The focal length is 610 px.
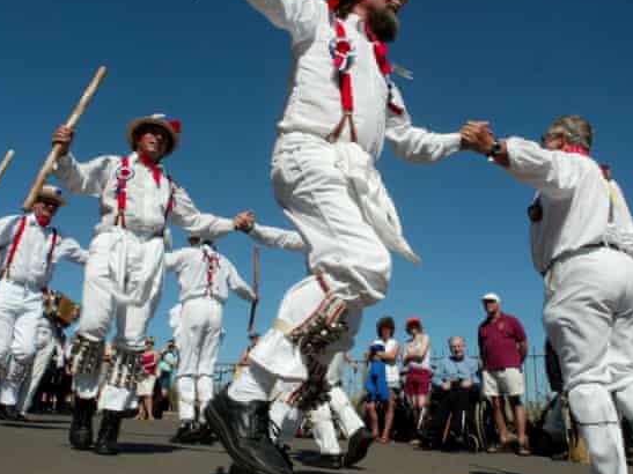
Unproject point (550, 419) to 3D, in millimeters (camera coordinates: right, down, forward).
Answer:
(2780, 2155, 7447)

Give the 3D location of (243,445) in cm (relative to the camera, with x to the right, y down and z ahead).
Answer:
(-28, 80, 239)

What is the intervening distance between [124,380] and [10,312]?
11.8ft

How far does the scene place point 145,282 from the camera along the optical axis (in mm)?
4263

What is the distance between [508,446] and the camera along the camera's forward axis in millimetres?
8685

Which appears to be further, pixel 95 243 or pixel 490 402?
pixel 490 402

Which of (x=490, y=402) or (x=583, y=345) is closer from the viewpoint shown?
(x=583, y=345)

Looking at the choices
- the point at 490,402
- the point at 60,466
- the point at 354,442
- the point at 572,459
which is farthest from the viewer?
the point at 490,402

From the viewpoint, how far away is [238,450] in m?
2.38

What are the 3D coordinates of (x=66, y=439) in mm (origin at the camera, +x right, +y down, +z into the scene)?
(-2020, 1629, 4965)

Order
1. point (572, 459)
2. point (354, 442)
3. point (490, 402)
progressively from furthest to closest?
point (490, 402) > point (572, 459) > point (354, 442)

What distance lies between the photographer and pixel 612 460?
306 centimetres

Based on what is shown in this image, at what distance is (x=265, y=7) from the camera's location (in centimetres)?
287

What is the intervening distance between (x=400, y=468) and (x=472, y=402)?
16.2 ft

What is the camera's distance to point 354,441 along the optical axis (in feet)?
12.5

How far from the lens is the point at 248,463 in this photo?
7.67 ft

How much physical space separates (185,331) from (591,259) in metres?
5.51

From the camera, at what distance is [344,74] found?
296cm

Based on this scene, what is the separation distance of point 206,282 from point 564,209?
17.1ft

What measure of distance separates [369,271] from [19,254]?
603 centimetres

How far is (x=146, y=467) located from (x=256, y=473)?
1.20 m

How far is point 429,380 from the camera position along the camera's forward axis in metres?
9.88

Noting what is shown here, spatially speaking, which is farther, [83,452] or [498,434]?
[498,434]
